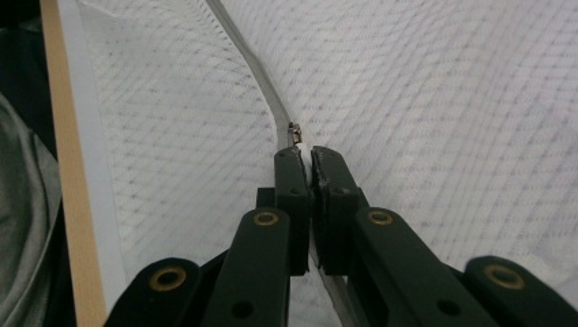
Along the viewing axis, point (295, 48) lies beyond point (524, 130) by four centimetres.
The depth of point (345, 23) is sixteen centimetres.
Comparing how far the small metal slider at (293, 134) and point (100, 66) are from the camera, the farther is point (100, 66).
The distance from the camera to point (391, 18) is sixteen centimetres.
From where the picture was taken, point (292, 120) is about fifteen centimetres away.
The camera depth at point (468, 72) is fourteen centimetres.
